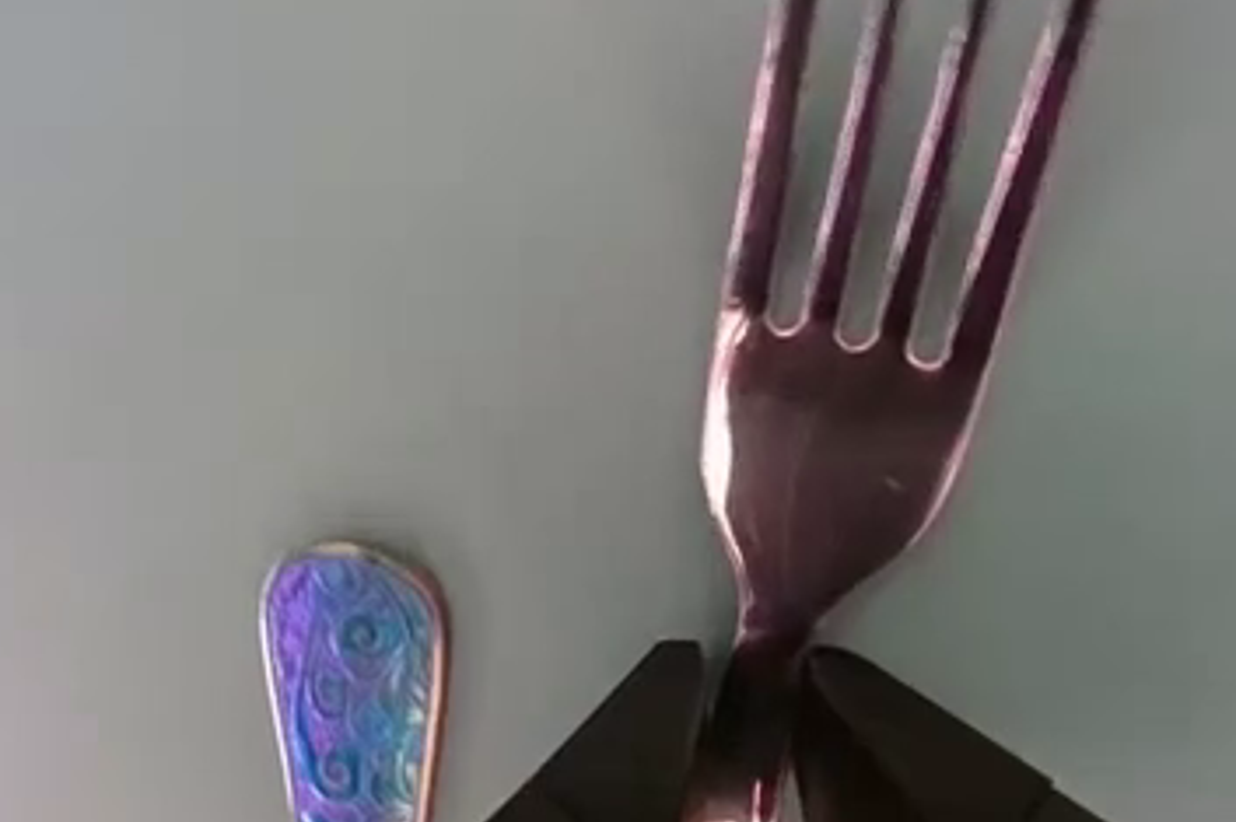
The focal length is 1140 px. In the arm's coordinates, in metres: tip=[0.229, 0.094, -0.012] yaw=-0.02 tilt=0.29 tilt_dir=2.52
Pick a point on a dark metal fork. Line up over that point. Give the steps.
Dark metal fork: at (835, 435)
Spot straight below the gripper: (756, 658)
Gap right in the image ≈ 0.008 m
Gap up in the image ≈ 0.024 m
Image right, in the arm's axes = (cos(yaw), sin(yaw)) = (cos(-0.02), sin(-0.02)) = (1.000, -0.020)
Image up, in the arm's axes = (-sin(yaw), cos(yaw)) = (0.020, 1.000)
Move = gap right * image right + gap up * image up = 0.008 * (1.000, -0.020) + 0.024 * (0.020, 1.000) = (0.008, 0.024) m
New position = tip + move = (0.229, 0.094) + (0.008, 0.024) = (0.237, 0.118) m
Length of the move = sqrt(0.008^2 + 0.024^2) = 0.025 m
Lined up before moving (within 0.02 m)? 0.025 >= 0.02, so no
